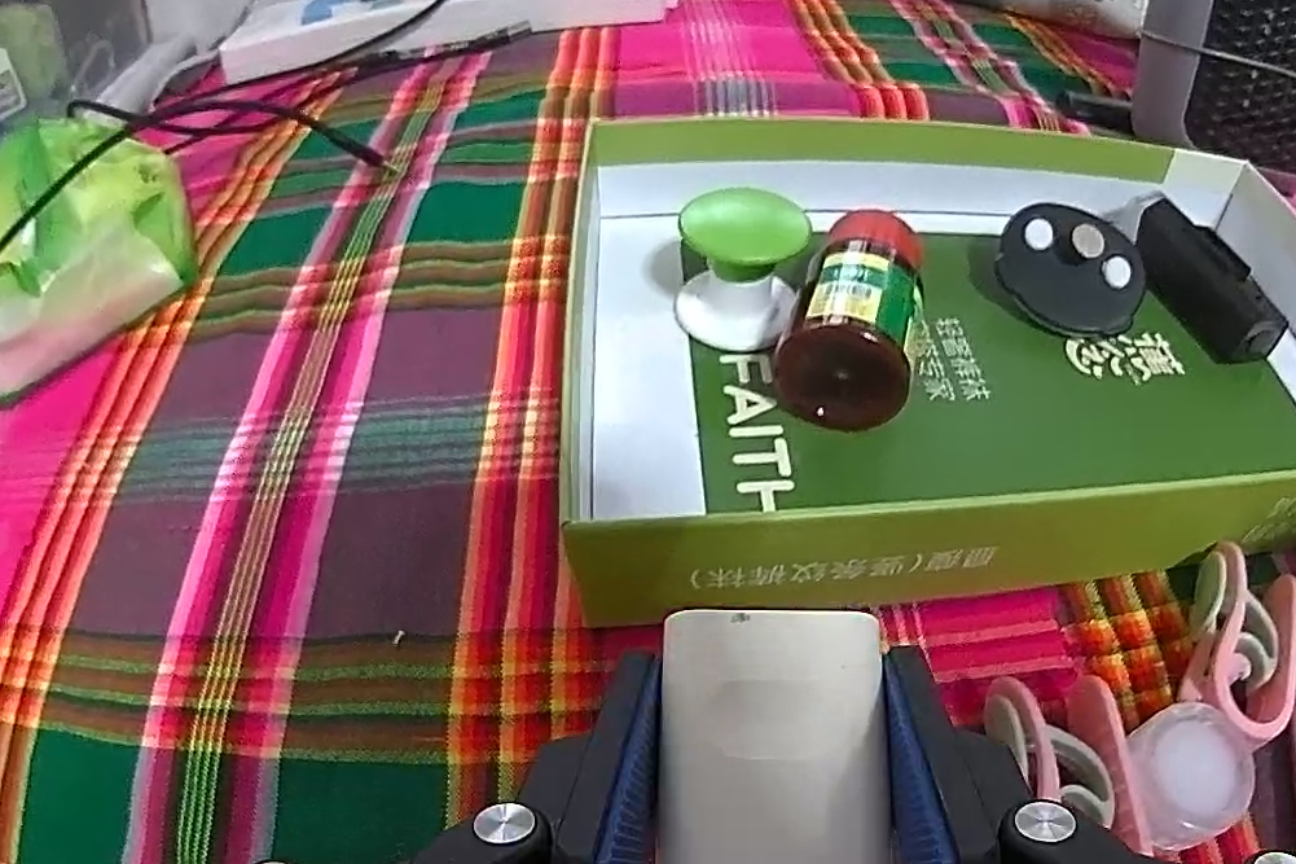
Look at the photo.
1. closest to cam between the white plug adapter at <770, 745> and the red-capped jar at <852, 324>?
The white plug adapter.
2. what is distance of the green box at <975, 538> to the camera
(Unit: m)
Approx. 0.144 m.
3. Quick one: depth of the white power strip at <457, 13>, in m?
Approx. 0.344 m.
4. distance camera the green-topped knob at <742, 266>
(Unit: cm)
Approx. 18.9 cm.
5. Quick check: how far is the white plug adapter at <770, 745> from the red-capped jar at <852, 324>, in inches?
Approx. 3.8 in.
